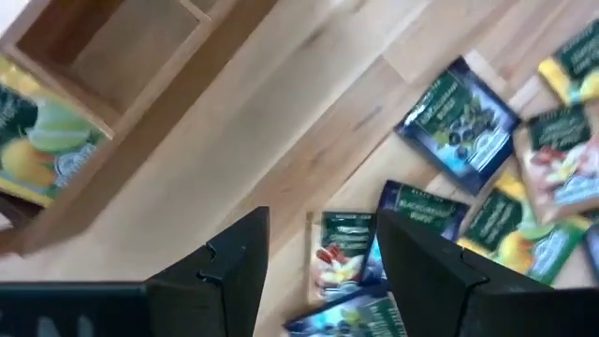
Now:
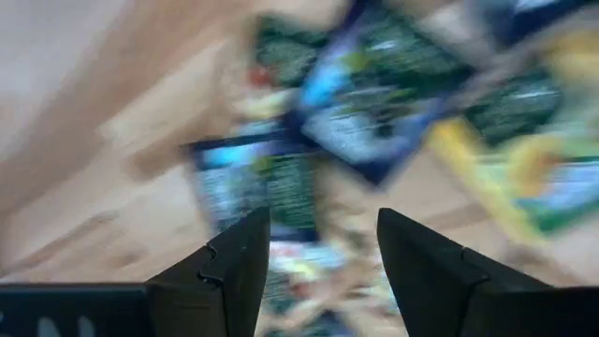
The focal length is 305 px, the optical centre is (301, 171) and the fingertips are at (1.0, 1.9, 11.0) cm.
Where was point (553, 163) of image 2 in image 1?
[529, 245]
